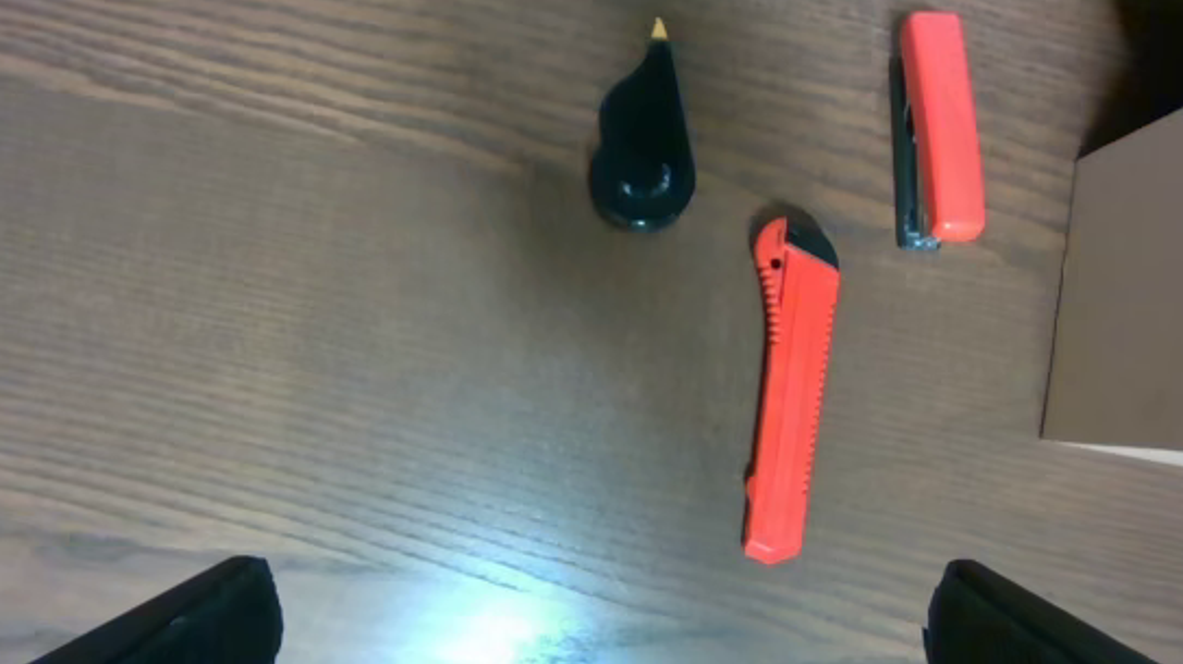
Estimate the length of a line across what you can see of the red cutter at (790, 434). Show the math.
True span: about 14.9 cm
Edges: (786, 559), (799, 215)
Apparent span = sqrt((799 - 786)^2 + (559 - 215)^2) = 344 px
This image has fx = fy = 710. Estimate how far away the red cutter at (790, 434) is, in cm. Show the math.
Depth = focal length * true span / apparent span = 710 * 14.9 / 344 = 30.8 cm
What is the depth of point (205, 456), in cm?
30.6
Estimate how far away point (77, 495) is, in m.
0.30
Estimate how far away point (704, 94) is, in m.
0.33
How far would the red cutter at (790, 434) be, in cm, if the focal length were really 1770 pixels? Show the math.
Depth = focal length * true span / apparent span = 1770 * 14.9 / 344 = 76.7 cm
